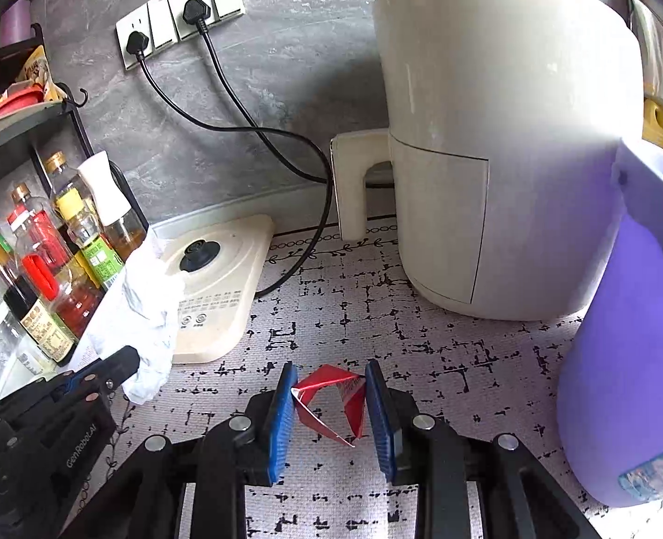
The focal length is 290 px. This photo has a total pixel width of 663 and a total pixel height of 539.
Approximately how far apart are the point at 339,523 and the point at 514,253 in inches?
7.77

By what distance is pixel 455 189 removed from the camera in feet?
0.505

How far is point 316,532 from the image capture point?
0.375 ft

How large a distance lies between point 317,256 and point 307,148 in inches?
5.47

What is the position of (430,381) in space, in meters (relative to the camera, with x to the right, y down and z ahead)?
(0.070, 0.078, 0.182)

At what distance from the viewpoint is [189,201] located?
382 millimetres

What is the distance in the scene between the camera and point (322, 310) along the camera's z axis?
256mm

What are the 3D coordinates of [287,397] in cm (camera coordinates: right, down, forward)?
(-1.6, 4.5, 9.2)

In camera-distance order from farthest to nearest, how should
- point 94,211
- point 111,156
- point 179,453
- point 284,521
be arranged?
point 111,156 > point 94,211 > point 284,521 > point 179,453

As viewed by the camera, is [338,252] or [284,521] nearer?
[284,521]

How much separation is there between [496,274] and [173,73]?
41.3cm

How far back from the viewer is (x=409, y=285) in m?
0.261

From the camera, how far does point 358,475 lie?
140 mm

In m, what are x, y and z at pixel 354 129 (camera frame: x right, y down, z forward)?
(0.028, -0.173, 0.323)

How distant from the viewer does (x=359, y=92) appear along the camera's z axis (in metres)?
0.293

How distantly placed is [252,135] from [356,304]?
0.247 meters

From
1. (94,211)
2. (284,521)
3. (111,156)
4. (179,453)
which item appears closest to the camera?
(179,453)

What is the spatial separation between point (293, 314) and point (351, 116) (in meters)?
0.242

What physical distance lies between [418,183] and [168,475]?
19.6 cm

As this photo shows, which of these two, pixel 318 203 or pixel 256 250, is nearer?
pixel 256 250

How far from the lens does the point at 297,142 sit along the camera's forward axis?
333mm

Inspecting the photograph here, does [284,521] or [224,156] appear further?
[224,156]

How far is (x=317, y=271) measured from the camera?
30.3cm
